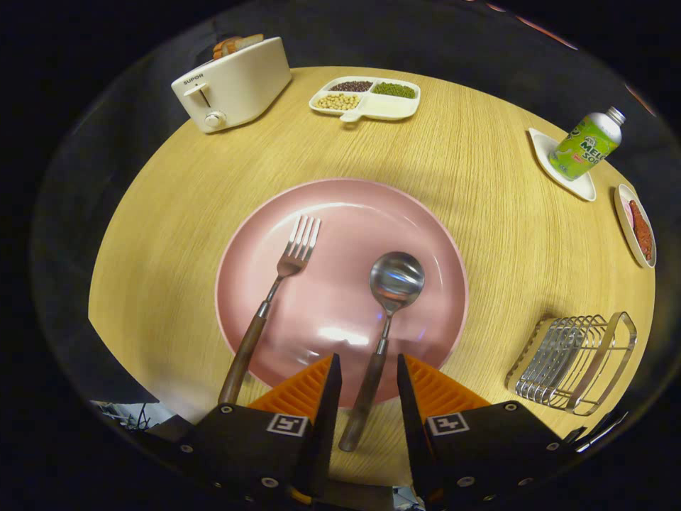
Range to the point at x=257, y=146? Answer in cm. Digits only.
27.3
depth check: the point at x=459, y=376 vs the point at x=466, y=218, which is farther
point at x=466, y=218
From the camera's point of view, is the point at x=401, y=268 or the point at x=377, y=245 farther away?
point at x=377, y=245
depth of the point at x=458, y=182
Answer in cm. Digits only.
22.4
What distance separates the point at x=364, y=128 from the point at x=466, y=218? Answer in cm. Digits only.
19.0
